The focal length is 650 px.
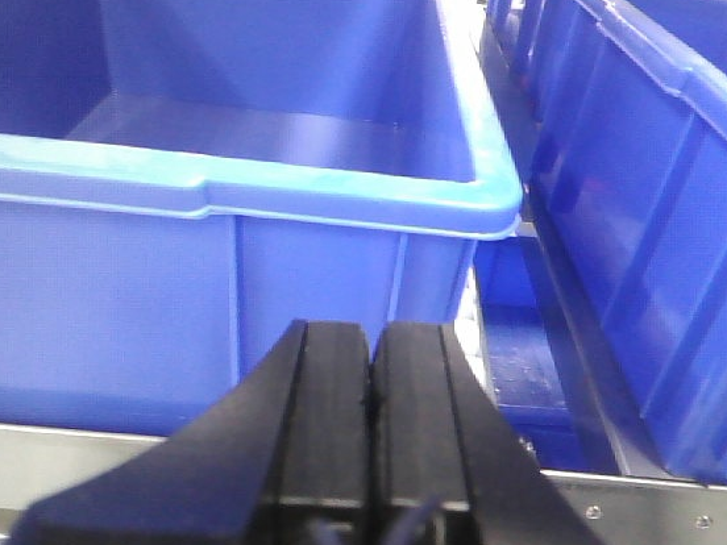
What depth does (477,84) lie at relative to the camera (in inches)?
13.26

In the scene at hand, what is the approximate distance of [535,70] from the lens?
2.200 ft

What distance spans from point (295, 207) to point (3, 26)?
340mm

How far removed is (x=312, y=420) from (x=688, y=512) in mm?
330

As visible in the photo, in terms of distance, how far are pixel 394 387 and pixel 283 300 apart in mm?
189

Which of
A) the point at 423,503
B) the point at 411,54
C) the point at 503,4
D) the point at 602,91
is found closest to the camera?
the point at 423,503

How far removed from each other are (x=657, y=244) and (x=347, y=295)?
18.0 centimetres

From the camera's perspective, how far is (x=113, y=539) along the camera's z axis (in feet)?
0.184

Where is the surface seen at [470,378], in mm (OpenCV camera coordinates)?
(16, 16, 100)

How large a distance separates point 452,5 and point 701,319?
0.948ft

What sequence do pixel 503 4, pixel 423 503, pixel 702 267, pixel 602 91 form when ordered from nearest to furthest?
pixel 423 503 → pixel 702 267 → pixel 602 91 → pixel 503 4

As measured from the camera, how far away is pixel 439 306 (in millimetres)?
292

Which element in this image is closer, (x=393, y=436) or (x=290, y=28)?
(x=393, y=436)

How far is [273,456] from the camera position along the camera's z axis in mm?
76

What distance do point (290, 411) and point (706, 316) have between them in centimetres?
27.8

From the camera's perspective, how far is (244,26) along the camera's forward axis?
0.639 metres

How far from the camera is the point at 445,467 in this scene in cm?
8.0

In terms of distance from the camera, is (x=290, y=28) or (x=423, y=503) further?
(x=290, y=28)

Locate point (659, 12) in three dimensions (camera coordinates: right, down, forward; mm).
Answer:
(248, -219, 538)

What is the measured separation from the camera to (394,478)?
0.260 ft

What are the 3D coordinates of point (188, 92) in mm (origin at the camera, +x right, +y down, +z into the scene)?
(-184, -190, 674)

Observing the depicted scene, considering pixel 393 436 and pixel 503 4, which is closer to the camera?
pixel 393 436

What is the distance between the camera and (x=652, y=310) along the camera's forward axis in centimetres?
36.5
